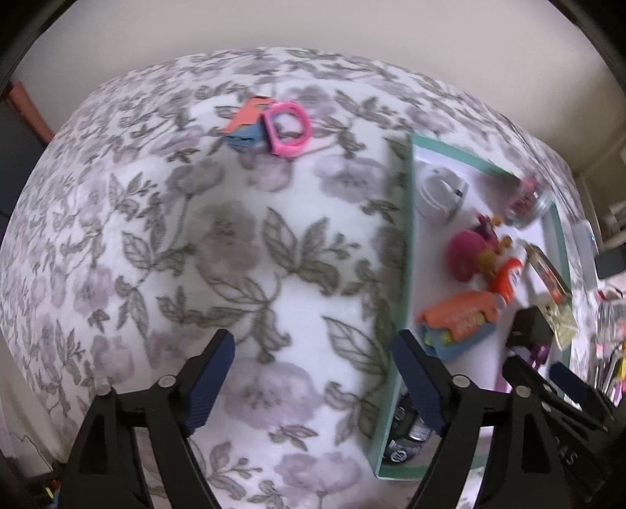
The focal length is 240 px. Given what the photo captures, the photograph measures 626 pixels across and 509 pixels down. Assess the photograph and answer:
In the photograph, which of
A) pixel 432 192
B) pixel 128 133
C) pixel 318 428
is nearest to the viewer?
pixel 318 428

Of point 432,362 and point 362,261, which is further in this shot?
point 362,261

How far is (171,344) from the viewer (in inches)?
6.46

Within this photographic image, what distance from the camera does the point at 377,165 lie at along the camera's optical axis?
0.702 feet

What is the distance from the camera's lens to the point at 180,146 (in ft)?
0.72

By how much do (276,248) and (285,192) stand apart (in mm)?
53

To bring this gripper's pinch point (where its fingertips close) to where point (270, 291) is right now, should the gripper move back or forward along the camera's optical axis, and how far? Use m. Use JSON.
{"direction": "forward", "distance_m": 0.048}

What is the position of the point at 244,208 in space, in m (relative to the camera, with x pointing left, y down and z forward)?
(0.059, -0.052, 0.198)

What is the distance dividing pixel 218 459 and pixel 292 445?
0.213ft

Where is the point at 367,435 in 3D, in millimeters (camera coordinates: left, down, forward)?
(-43, 128, 149)

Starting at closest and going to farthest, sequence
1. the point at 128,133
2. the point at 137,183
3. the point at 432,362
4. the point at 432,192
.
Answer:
1. the point at 432,362
2. the point at 432,192
3. the point at 137,183
4. the point at 128,133

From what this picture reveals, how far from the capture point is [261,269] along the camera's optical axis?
7.22 inches

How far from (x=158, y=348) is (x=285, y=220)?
153 millimetres

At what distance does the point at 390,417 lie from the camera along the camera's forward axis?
12.7cm

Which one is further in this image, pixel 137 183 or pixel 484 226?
pixel 137 183

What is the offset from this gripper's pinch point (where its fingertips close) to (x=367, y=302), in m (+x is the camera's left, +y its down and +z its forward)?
(-0.042, -0.010, 0.047)

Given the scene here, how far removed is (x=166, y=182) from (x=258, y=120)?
11.5 centimetres

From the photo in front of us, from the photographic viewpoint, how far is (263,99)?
0.22 m

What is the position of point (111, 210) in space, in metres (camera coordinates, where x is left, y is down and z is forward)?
(0.229, -0.067, 0.197)

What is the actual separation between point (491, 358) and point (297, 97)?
0.35 meters

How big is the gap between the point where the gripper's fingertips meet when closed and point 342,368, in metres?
0.06

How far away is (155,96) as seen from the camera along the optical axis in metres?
0.26

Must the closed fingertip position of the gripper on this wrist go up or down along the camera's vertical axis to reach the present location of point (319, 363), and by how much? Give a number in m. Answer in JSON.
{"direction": "down", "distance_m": 0.034}

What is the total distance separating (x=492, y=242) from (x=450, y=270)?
0.162 ft

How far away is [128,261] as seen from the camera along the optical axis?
0.18 m

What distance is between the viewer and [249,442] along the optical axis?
14.5cm

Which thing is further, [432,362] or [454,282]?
[454,282]
